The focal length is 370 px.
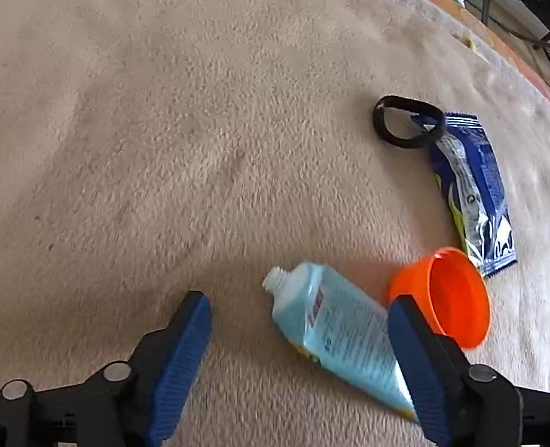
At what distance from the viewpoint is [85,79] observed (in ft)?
0.43

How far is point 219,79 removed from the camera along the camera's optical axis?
15.6 centimetres

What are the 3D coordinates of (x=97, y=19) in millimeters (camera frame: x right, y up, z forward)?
(-87, 96, 142)

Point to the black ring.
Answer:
(406, 122)

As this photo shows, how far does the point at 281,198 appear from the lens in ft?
0.49

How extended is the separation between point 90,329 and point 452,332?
0.479 feet

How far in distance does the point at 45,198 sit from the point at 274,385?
0.11 meters

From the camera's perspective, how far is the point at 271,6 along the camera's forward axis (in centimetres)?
18.5

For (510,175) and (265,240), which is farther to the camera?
(510,175)

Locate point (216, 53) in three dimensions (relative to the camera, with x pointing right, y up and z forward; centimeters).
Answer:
(-2.9, 8.0, 16.0)

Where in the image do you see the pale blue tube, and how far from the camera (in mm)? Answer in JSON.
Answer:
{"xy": [338, 331], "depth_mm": 131}

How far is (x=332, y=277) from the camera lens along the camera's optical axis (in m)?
0.14

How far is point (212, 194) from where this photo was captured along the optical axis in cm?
13.9

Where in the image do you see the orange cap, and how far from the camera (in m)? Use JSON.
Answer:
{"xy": [451, 296], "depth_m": 0.154}

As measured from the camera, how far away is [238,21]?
17.1 centimetres

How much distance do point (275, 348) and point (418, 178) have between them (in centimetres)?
11.6

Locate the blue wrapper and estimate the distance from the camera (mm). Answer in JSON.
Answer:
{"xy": [475, 188], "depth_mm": 176}

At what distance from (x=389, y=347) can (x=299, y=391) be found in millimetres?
41

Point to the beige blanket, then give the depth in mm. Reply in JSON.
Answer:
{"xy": [57, 128], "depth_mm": 122}

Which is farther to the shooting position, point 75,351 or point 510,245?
point 510,245

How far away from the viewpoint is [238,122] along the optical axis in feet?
0.50
